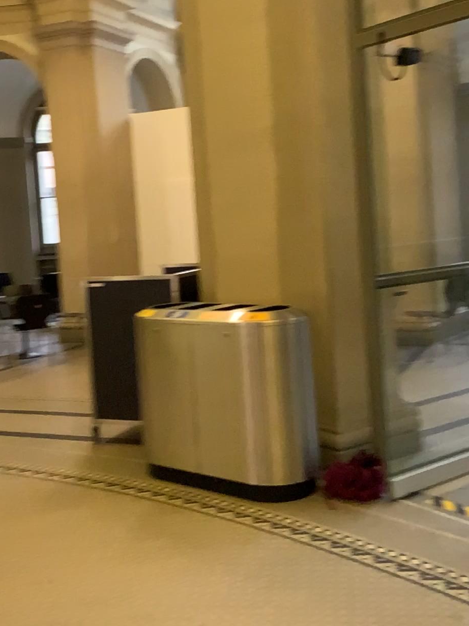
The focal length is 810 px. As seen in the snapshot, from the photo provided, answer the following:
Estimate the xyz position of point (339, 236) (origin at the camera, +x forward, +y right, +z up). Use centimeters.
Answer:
(477, 61, 45)

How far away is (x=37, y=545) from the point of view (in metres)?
4.04

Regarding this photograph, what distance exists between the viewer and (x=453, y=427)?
16.5 ft

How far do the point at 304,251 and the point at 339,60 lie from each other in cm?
115

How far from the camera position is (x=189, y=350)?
4.65 metres

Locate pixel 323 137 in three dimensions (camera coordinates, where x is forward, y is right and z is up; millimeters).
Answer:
(4798, 532, 1045)

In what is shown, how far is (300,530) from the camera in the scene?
404cm

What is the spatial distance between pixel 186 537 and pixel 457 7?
9.41 ft

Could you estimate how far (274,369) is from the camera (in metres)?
4.42

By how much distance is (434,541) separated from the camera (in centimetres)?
381

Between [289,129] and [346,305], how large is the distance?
112cm

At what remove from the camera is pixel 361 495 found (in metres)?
4.29

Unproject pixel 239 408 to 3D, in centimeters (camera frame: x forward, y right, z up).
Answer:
(445, 3, -51)

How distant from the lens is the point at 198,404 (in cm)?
467

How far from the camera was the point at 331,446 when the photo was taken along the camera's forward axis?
4.90 metres
